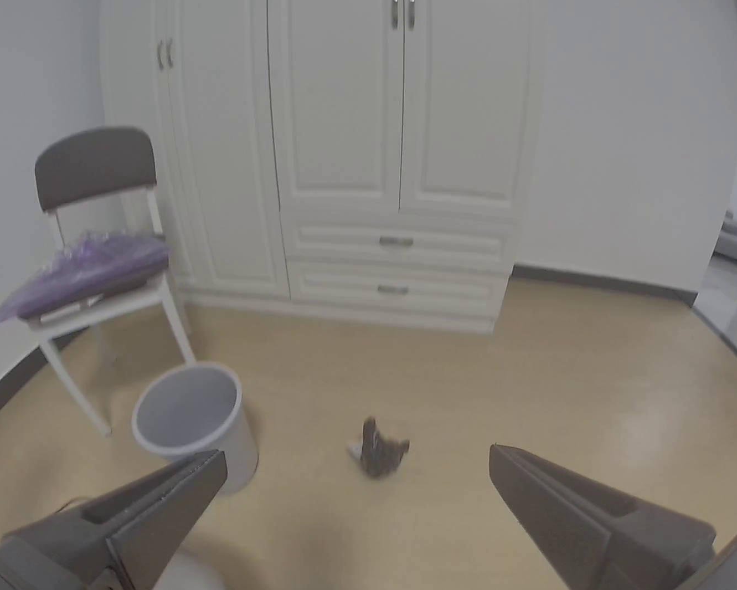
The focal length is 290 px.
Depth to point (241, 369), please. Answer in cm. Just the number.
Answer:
88
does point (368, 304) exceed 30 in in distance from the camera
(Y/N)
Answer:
Y.
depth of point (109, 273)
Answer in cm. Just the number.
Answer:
47
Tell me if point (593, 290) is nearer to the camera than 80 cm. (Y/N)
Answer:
N.
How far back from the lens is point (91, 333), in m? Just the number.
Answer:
0.98
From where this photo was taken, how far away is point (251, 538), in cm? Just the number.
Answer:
44
